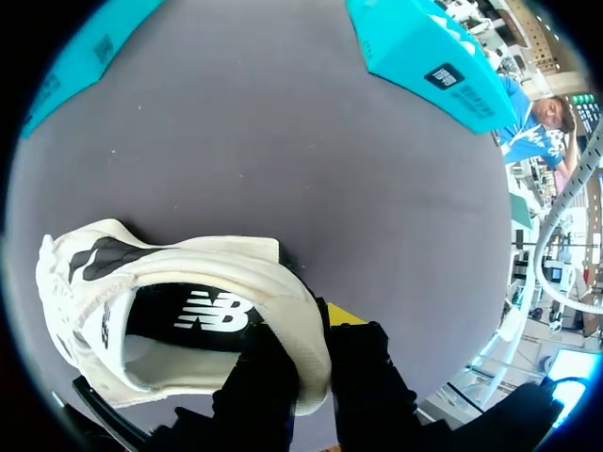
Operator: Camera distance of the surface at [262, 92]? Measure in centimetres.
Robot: I'd say 16.7 cm.
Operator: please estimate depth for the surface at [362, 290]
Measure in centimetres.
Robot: Roughly 20.8 cm from the viewpoint.
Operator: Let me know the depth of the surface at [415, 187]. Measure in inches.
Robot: 9.3 in from the camera.
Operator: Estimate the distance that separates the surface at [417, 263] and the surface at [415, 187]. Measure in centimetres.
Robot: I'd say 10.1 cm.
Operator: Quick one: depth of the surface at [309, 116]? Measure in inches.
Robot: It's 7.3 in away.
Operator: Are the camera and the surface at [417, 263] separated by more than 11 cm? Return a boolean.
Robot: True
